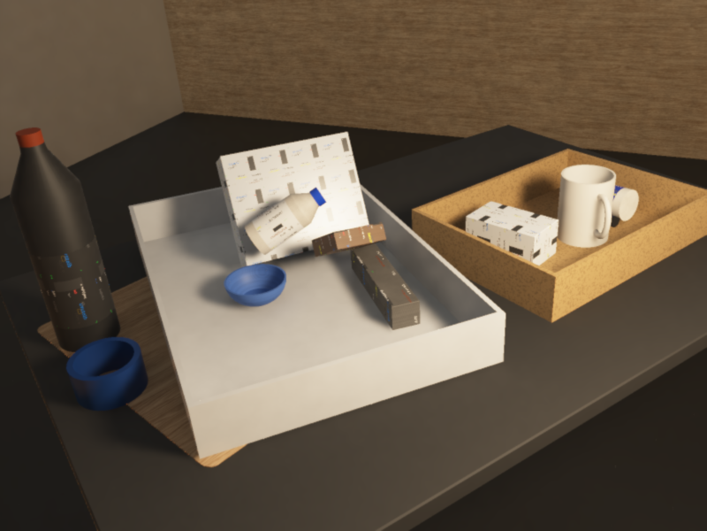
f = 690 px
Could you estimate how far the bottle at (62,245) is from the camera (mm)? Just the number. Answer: 908
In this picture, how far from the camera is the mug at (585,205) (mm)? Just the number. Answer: 1120
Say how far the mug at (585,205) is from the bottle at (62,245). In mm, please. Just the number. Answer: 788
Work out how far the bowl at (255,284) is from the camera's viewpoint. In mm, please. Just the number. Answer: 1099
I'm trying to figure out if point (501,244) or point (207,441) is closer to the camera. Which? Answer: point (207,441)
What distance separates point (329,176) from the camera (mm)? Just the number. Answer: 1158
